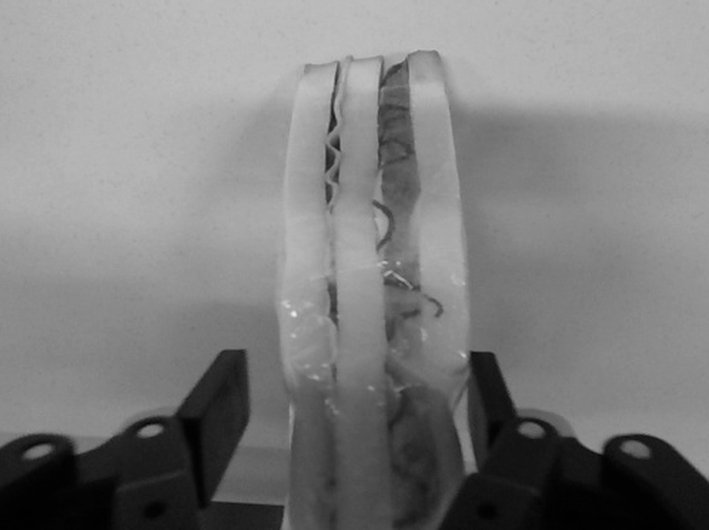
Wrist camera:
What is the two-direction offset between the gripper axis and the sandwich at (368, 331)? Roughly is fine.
Right 0cm; up 2cm.
